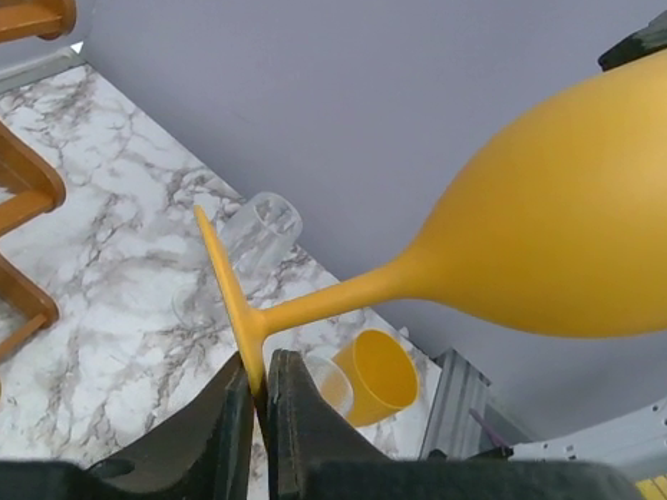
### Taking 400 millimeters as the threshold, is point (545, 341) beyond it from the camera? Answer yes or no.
yes

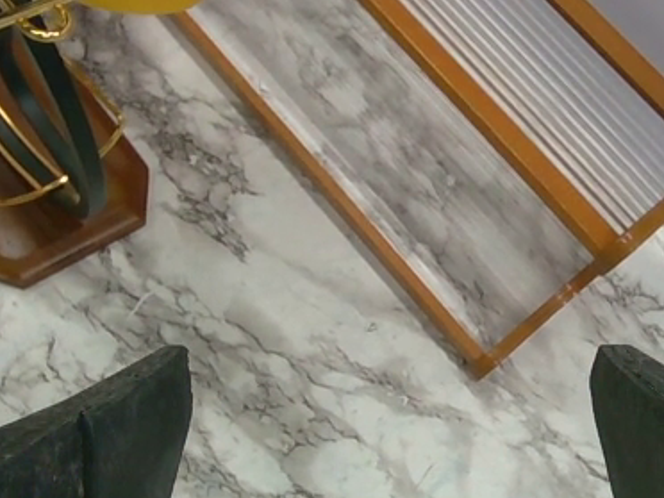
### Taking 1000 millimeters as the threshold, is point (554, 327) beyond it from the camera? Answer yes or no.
no

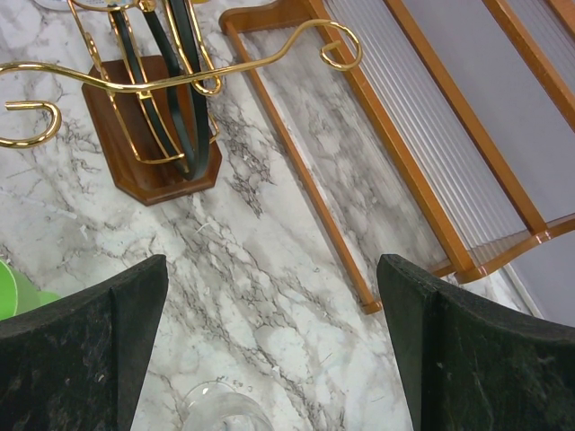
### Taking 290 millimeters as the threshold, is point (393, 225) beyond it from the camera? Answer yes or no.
yes

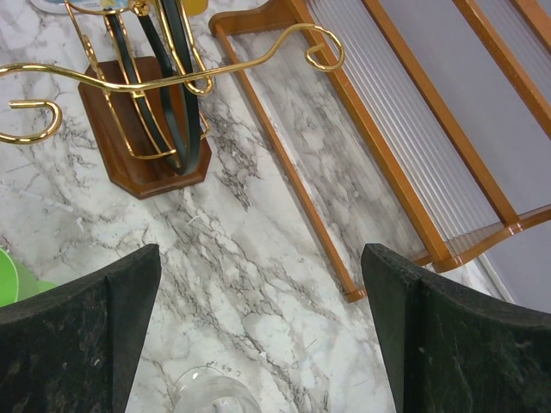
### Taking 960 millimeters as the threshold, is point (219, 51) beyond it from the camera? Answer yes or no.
no

